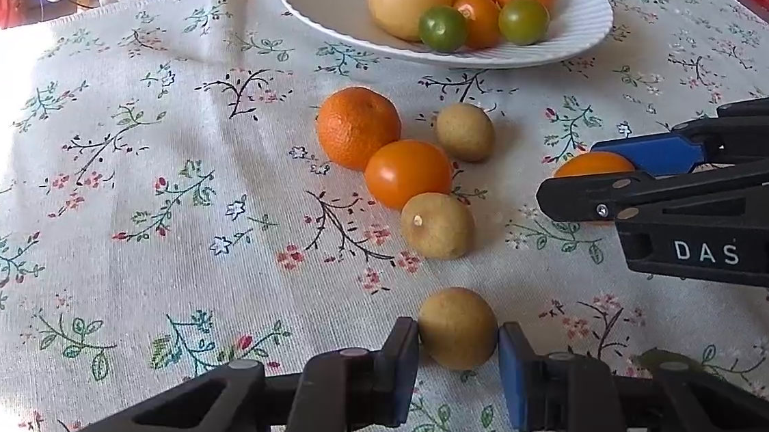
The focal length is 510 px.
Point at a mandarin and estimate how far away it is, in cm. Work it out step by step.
Location: (358, 127)
Edges: (324, 152), (387, 97)
Span in pixels = sqrt((387 - 324)^2 + (152 - 97)^2) = 84 px
Physical span: about 3.6 cm
Distance from the camera = focal length * physical span / span in pixels = 510 * 3.6 / 84 = 21.9 cm
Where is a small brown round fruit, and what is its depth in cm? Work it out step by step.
Location: (457, 327)
Edges: (452, 287), (466, 370)
Span in pixels = sqrt((466 - 452)^2 + (370 - 287)^2) = 84 px
Physical span: about 2.6 cm
Distance from the camera = focal length * physical span / span in pixels = 510 * 2.6 / 84 = 15.8 cm
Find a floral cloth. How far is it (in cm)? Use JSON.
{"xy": [131, 171], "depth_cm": 19.8}
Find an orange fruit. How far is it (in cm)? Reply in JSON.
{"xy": [408, 173], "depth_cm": 19.8}
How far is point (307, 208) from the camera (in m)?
0.200
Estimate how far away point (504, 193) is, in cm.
22.8
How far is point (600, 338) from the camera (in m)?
0.179
